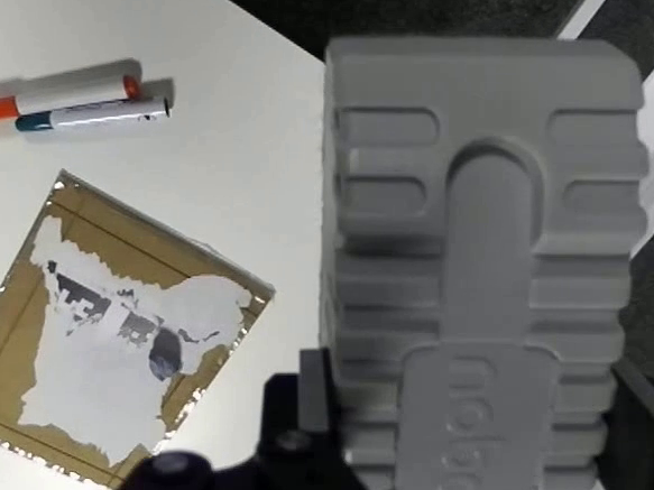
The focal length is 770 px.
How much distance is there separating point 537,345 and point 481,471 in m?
0.029

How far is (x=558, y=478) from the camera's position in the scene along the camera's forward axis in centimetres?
15.6

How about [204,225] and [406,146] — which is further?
[204,225]

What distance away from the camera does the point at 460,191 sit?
138mm

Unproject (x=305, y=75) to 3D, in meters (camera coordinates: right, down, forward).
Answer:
(-0.017, -0.133, 0.619)

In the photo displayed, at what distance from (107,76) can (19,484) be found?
0.437 meters

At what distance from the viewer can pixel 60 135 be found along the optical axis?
2.064 ft

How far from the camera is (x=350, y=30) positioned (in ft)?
4.412

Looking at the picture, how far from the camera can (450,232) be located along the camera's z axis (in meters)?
0.140

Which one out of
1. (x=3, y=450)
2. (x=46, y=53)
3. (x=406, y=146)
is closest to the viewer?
(x=406, y=146)

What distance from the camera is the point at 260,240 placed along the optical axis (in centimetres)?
67.5

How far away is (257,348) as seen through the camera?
28.32 inches

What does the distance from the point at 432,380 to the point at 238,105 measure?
507mm

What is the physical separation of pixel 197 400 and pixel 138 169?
23.7 centimetres

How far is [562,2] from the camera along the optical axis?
4.403 feet

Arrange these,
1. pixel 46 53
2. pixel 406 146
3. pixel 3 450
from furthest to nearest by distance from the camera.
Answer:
pixel 3 450 > pixel 46 53 > pixel 406 146

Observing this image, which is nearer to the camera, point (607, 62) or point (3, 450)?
point (607, 62)

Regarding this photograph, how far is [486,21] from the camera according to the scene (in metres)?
1.349

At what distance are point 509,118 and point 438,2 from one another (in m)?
1.265

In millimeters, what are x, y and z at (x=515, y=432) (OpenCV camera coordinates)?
(38, 38, 152)

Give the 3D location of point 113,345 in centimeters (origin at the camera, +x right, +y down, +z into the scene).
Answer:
(-19.9, 9.5, 70.8)

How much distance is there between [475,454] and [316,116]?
50.3 cm

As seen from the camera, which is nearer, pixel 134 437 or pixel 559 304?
pixel 559 304
